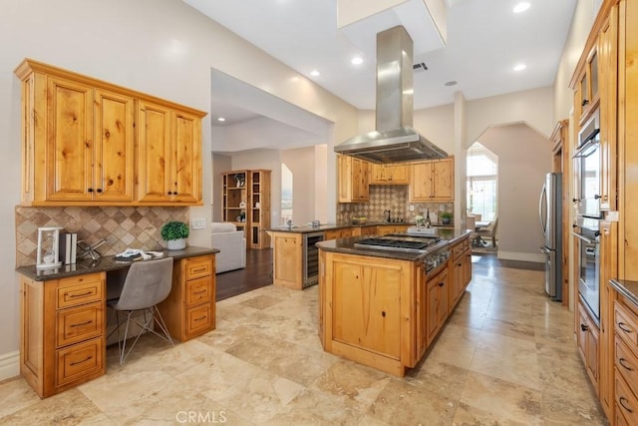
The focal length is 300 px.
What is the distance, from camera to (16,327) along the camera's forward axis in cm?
225

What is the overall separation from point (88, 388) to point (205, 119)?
270cm

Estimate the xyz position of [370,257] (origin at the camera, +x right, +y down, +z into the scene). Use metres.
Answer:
(0.41, 0.35, 2.35)

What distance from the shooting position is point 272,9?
3.29 m

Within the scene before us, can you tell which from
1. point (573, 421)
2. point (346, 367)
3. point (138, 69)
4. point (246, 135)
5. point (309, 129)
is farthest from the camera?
point (246, 135)

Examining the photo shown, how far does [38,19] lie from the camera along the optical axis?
2.30m

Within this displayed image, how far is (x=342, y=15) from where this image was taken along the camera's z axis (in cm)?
293

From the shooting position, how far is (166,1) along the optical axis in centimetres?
306

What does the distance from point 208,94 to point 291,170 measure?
6145 mm

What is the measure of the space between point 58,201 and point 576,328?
425cm

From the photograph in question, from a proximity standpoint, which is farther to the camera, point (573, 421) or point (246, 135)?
point (246, 135)

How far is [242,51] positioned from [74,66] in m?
1.96

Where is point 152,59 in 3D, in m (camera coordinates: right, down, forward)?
(-1.65, -1.52, 2.94)

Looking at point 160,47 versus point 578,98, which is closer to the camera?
point 578,98

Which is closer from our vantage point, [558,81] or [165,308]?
[165,308]

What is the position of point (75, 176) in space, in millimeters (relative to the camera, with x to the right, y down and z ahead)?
(-1832, -277, 2234)

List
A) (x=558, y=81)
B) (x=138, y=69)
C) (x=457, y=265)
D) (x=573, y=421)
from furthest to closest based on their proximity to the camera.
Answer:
(x=558, y=81)
(x=457, y=265)
(x=138, y=69)
(x=573, y=421)

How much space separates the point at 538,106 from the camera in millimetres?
5344

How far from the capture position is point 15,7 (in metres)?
2.20

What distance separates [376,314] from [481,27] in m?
3.66

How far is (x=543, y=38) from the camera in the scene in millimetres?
3826

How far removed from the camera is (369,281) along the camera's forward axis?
2.37 m

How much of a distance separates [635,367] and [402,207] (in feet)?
18.4
